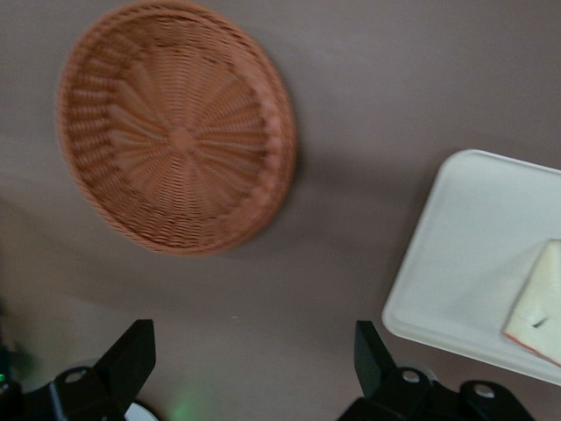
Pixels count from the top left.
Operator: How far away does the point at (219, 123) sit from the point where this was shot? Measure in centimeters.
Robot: 42.1cm
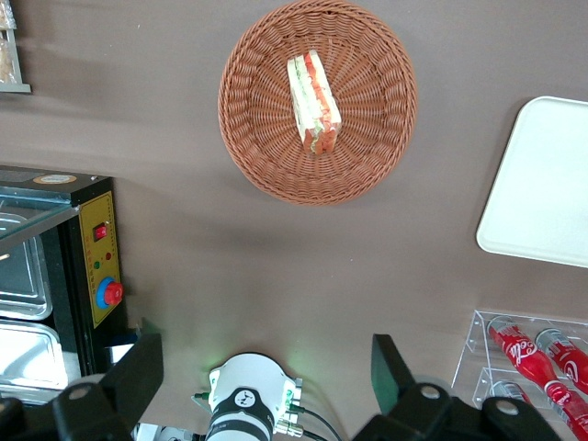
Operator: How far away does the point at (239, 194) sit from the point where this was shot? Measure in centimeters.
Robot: 63.8cm
